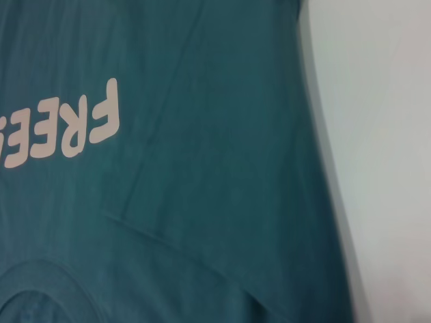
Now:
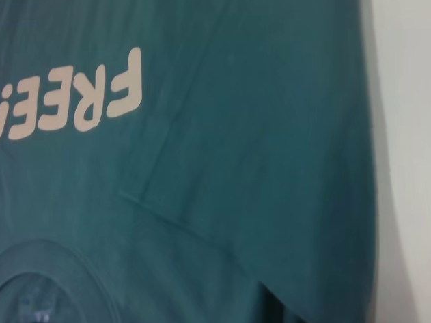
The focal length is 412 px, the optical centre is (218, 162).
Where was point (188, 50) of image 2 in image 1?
[158, 78]
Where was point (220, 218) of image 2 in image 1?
[190, 231]
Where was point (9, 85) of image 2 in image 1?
[3, 117]
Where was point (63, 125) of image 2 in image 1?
[52, 152]
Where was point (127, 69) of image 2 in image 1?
[106, 98]
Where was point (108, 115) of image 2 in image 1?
[91, 141]
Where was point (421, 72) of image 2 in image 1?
[352, 91]
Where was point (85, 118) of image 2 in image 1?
[71, 145]
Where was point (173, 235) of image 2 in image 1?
[151, 249]
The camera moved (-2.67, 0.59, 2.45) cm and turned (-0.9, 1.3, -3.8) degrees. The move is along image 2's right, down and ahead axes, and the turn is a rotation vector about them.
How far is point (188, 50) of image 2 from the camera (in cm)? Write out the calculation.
Match in image 1: (158, 78)
Lens distortion: small
With the camera's turn undone = (158, 78) rotated by (0.9, -1.3, 3.8) degrees = (154, 67)
Parallax in x = 154 - 188 = -34 px
Pixels from centre = 154 - 218 = -64 px
Depth = (focal length · move right - pixels from centre · move ahead) / parallax = (412 · (-2.67) - (-64) · 2.45) / (-34) = (-1100.04 - (-156.8)) / (-34) = -943.24 / (-34) = 27.7 cm
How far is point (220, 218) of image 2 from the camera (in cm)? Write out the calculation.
Match in image 1: (190, 231)
Lens distortion: small
With the camera's turn undone = (190, 231) rotated by (0.9, -1.3, 3.8) degrees = (176, 222)
Parallax in x = 176 - 220 = -44 px
Pixels from centre = 176 - 218 = -42 px
Depth = (focal length · move right - pixels from centre · move ahead) / parallax = (412 · (-2.67) - (-42) · 2.45) / (-44) = (-1100.04 - (-102.9)) / (-44) = -997.14 / (-44) = 22.7 cm
